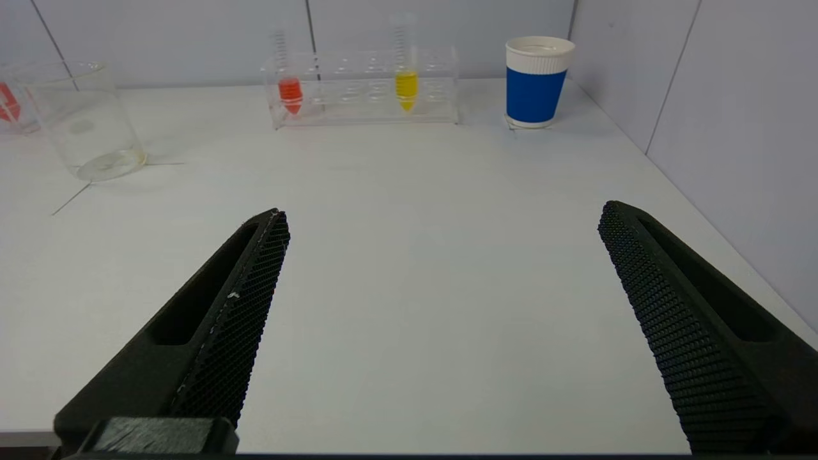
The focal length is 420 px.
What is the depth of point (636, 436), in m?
0.213
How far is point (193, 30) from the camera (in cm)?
63.1
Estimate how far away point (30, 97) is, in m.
0.377
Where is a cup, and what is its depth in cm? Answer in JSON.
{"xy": [538, 55], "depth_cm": 44.9}
